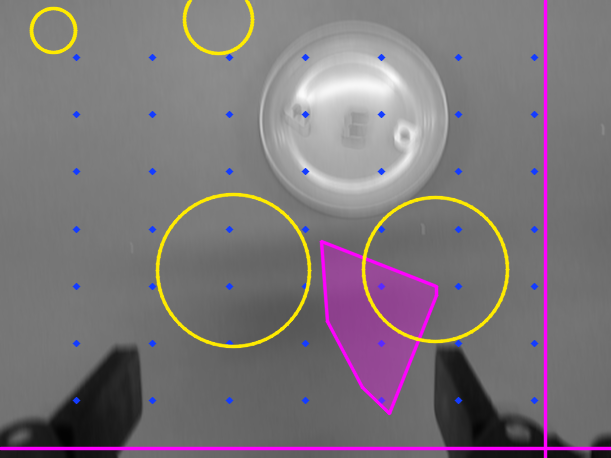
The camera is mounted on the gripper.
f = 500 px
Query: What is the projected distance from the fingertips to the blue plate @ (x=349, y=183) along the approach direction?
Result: 15.2 inches
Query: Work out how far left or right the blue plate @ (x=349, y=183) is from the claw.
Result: 1.6 inches to the right
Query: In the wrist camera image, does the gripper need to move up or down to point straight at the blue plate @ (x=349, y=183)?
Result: up
